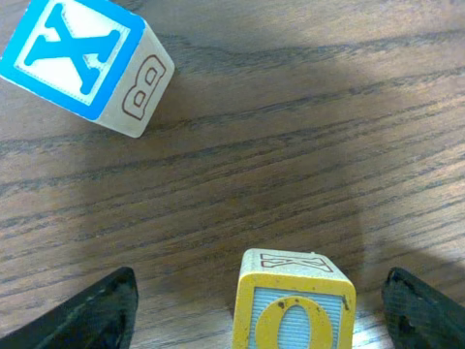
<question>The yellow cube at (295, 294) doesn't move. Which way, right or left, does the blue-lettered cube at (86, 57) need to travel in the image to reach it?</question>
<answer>right</answer>
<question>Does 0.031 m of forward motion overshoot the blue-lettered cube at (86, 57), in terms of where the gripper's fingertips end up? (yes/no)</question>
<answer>yes</answer>
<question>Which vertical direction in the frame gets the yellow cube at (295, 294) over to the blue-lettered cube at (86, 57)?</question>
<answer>up</answer>
